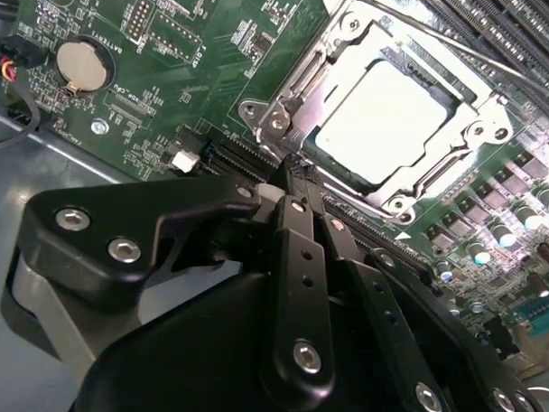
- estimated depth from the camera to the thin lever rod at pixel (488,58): 13.7 cm
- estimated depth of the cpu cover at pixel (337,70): 13.7 cm
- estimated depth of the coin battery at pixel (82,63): 14.1 cm
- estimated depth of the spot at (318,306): 7.6 cm
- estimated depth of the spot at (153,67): 14.6 cm
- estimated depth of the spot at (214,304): 7.3 cm
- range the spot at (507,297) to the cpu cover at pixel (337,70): 16.8 cm
